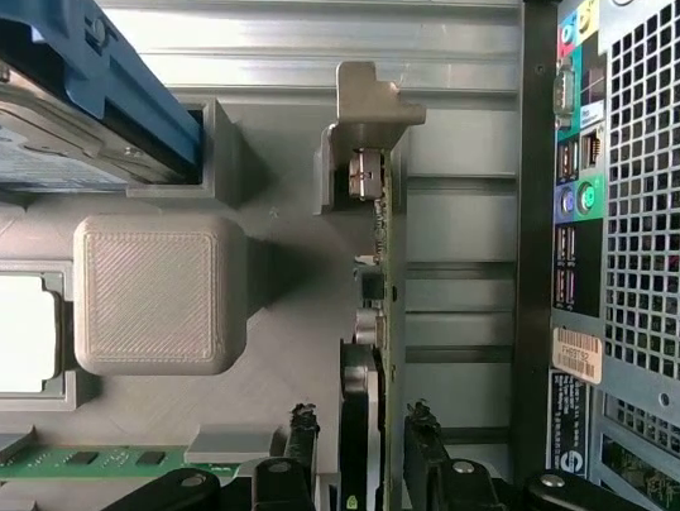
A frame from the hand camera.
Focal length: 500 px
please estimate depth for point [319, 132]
Point [319, 132] is at a depth of 23 cm.
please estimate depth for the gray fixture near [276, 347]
The gray fixture near [276, 347] is at a depth of 23 cm.
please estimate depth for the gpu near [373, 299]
The gpu near [373, 299] is at a depth of 16 cm.
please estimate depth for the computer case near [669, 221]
The computer case near [669, 221] is at a depth of 15 cm.
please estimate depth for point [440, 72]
Point [440, 72] is at a depth of 23 cm.
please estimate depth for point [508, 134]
Point [508, 134] is at a depth of 24 cm.
